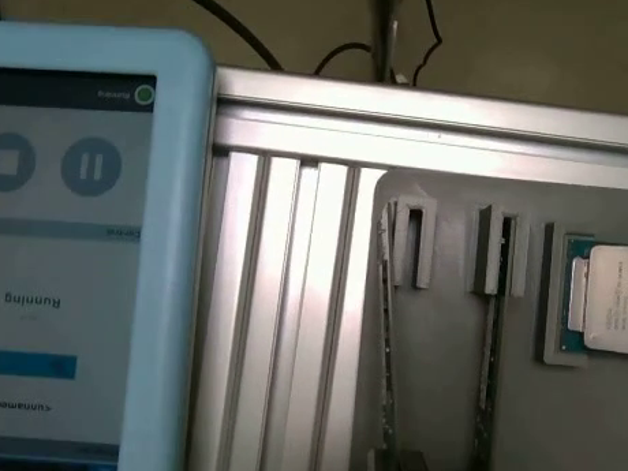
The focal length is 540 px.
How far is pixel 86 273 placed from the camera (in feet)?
0.690

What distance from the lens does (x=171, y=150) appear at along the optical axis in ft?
0.681

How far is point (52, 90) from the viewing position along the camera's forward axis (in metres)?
0.220

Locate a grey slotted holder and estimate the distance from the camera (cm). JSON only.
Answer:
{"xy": [408, 243], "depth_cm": 22.3}

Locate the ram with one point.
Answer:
(387, 337)

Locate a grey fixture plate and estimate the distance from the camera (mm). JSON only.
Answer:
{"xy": [602, 459], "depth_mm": 210}

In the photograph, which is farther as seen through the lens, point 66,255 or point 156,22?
point 156,22

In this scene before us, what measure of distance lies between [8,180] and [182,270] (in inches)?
3.12

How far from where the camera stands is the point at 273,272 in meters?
0.236

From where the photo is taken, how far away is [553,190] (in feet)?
0.731

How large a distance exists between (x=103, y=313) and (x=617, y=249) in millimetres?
202

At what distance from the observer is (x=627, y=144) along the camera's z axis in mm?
226

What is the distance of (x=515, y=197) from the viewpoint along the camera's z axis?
22.4cm

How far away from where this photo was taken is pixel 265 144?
9.43 inches

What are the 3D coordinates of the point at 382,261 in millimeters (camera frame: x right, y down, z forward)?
(29, 11, 224)

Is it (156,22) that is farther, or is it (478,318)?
(156,22)

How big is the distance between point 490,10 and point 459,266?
102.5 centimetres

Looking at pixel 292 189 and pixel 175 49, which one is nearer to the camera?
pixel 175 49

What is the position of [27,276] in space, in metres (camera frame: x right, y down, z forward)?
(-0.110, 0.016, 0.213)

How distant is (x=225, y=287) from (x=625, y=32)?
1145 mm
